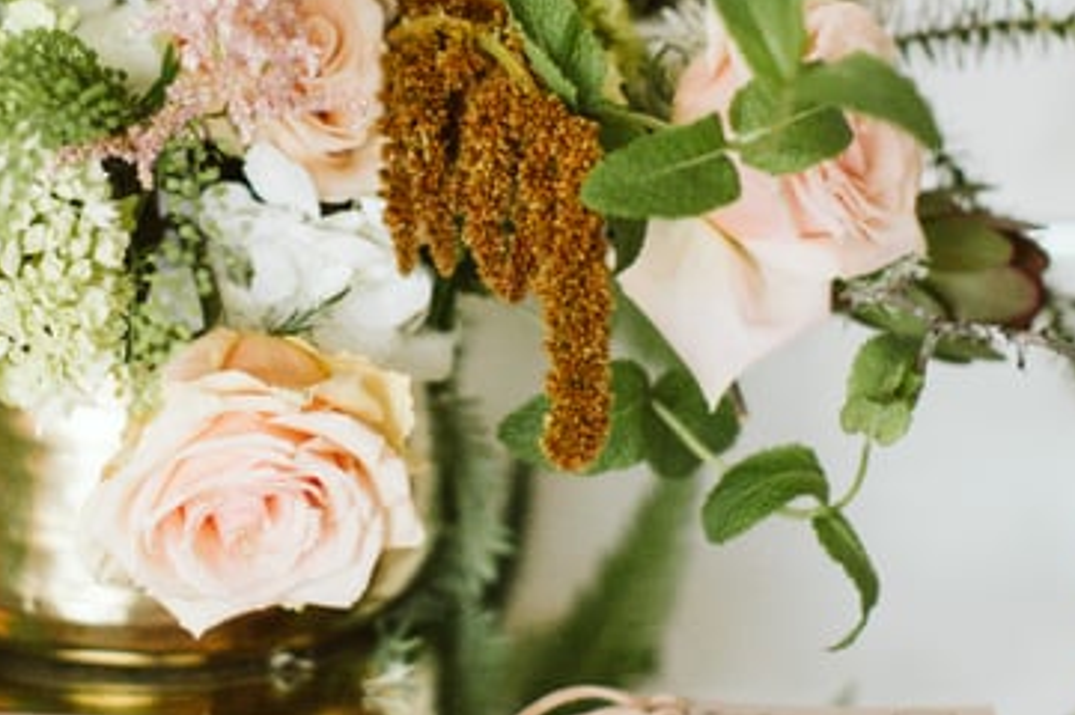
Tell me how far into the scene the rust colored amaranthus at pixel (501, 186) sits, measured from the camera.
That's 62.4 cm.

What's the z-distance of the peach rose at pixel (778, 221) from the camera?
Around 64.6 cm.

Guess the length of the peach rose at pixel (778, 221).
It measures roughly 7.8 cm.

